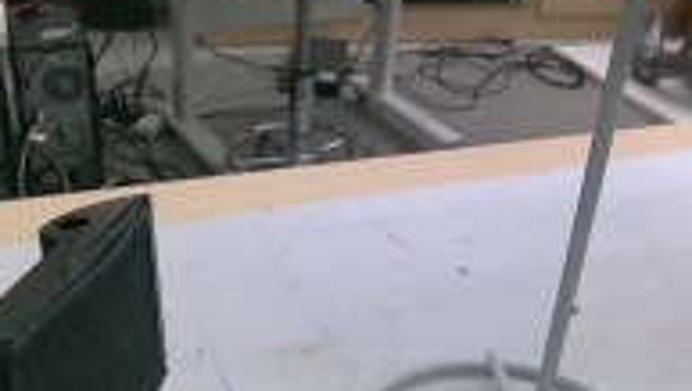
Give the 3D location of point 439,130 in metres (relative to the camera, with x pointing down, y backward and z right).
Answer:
(-0.174, -2.106, 0.254)

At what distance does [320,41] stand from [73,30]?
104.7 cm

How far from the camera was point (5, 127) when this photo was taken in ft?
4.847

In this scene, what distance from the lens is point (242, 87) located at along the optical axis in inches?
95.07

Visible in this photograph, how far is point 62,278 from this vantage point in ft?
0.247

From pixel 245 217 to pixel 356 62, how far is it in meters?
2.121

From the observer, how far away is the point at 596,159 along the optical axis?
22.4cm

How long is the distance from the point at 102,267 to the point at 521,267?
1.245 feet

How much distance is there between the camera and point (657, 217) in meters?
0.499

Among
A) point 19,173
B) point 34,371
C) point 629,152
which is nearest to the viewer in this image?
point 34,371

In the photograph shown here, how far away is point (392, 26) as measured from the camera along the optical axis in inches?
85.04

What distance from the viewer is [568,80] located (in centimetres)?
269.6

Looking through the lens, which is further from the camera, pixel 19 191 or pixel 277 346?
pixel 19 191

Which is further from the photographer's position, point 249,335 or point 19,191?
point 19,191

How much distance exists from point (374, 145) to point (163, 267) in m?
1.684

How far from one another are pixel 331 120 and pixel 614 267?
179.2 cm

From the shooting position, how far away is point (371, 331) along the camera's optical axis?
0.377 meters

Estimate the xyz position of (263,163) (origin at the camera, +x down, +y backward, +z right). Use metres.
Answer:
(-0.071, -1.729, -0.180)

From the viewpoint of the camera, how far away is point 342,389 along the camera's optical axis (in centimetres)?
34.1

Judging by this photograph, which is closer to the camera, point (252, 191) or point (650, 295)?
point (650, 295)

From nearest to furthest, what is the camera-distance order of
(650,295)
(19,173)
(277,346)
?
(277,346) → (650,295) → (19,173)

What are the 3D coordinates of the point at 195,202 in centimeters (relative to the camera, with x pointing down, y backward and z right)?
(0.5, -49.1, -9.4)

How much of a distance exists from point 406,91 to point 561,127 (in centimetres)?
49.7
